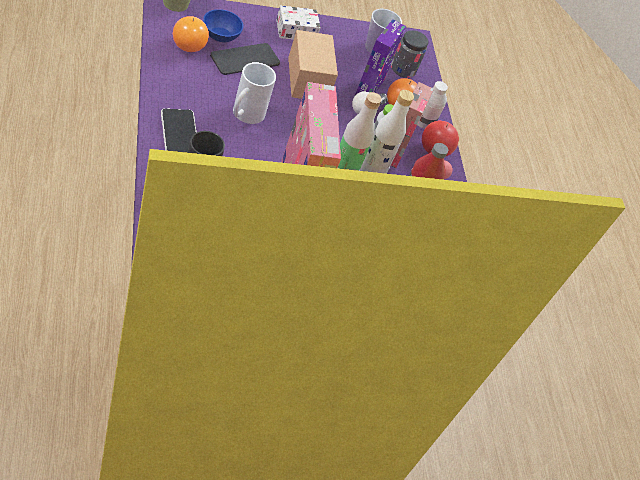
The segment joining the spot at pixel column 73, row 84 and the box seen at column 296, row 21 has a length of 1.31 m.
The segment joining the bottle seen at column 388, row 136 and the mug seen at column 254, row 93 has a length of 0.30 m.
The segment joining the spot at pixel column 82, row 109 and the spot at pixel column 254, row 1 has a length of 0.98 m.
